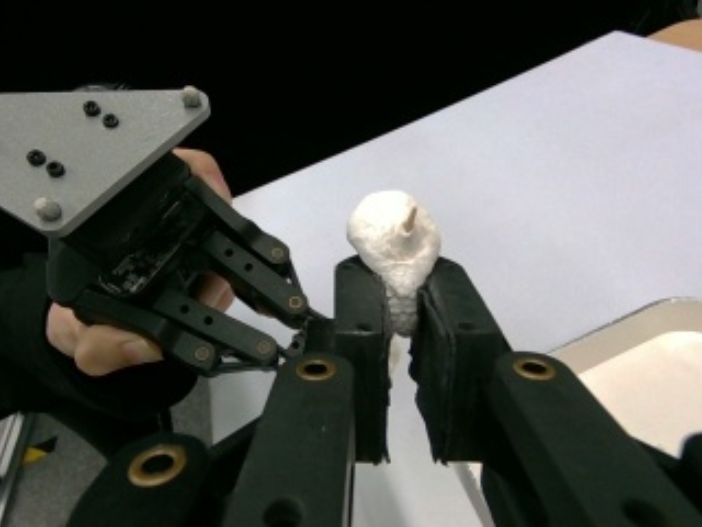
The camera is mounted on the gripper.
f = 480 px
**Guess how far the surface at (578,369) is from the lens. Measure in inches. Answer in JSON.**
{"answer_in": 9.4}

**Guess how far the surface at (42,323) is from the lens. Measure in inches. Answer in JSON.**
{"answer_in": 9.0}

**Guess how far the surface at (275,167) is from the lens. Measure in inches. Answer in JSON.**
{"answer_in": 32.7}

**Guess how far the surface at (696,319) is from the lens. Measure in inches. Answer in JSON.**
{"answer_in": 9.3}

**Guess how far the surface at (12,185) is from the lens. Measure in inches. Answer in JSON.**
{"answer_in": 5.1}

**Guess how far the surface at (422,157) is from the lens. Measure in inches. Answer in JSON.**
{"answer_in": 17.9}

